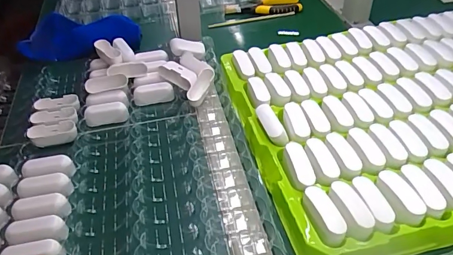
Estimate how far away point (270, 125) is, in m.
0.514
